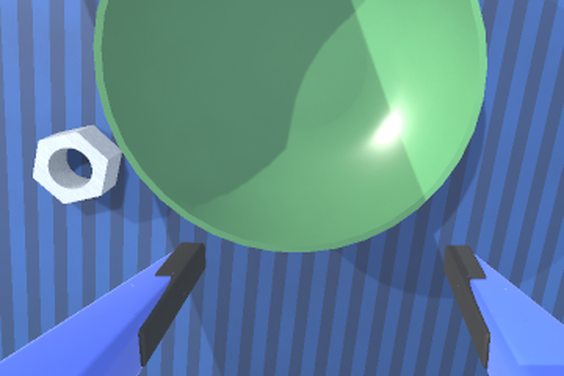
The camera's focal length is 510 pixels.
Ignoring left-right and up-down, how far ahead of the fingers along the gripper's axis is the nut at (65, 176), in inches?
4.5 inches
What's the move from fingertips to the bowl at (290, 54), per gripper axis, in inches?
0.8 inches to the left / 2.0 inches up / 4.7 inches forward
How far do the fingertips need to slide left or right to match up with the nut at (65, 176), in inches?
5.2 inches to the left
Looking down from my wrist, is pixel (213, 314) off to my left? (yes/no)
yes
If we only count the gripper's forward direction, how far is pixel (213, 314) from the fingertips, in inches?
5.0 inches
